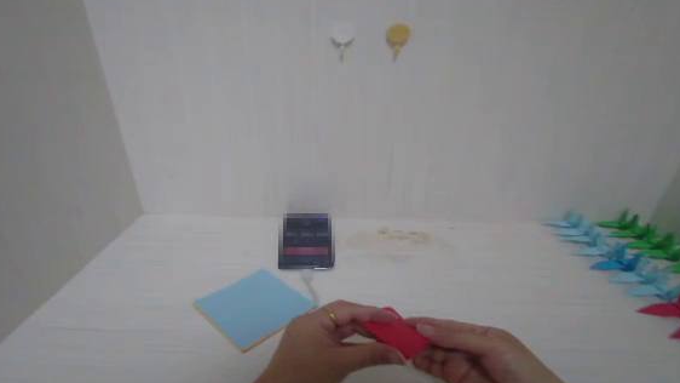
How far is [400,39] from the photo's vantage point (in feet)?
1.584

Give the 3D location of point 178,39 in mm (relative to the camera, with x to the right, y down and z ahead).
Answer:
(-218, -269, 466)

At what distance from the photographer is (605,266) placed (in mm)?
554

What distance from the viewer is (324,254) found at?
0.541 m

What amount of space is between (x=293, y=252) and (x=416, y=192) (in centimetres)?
24.0

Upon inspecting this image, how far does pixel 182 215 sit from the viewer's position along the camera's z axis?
2.084 ft

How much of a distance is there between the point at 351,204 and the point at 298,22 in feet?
1.224

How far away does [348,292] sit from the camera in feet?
1.558

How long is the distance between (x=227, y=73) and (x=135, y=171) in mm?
266

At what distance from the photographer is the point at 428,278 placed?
1.649ft

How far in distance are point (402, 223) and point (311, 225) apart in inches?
6.14

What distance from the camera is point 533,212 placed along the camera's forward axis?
66.6 centimetres

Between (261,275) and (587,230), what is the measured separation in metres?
0.499

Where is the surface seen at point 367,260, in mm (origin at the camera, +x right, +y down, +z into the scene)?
(35, 124, 541)

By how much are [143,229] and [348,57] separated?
0.472 m

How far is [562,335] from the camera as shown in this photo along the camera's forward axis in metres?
0.431

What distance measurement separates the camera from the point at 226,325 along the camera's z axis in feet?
1.350

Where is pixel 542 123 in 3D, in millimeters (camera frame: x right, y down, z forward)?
(290, -133, 573)
